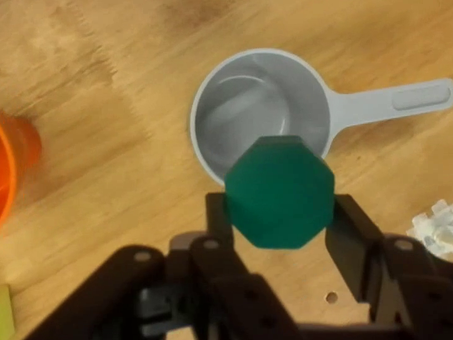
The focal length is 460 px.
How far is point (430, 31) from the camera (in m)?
0.335
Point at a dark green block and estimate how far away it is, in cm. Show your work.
Pixel: (280, 179)
Opposite edges: (242, 233), (318, 157)
Apparent span = sqrt((318 - 242)^2 + (233 - 157)^2) = 107 px
Physical span: about 3.8 cm
Distance from the camera = focal length * physical span / apparent span = 460 * 3.8 / 107 = 16.3 cm
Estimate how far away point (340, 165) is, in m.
0.340
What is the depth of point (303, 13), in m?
0.320
